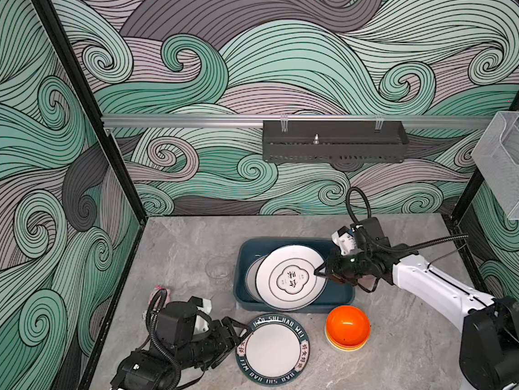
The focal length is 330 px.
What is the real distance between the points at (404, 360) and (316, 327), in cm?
25.4
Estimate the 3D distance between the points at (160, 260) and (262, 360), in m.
0.50
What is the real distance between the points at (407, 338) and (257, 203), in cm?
68.6
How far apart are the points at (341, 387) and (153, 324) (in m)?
0.52
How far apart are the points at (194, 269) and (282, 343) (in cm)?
39.7
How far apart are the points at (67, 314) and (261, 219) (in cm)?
67.8
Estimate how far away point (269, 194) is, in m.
1.21
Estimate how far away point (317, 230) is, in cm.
121.1
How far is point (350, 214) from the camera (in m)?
0.75
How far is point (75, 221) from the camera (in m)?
0.90
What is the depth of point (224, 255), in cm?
113.1
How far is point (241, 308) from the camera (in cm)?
98.6
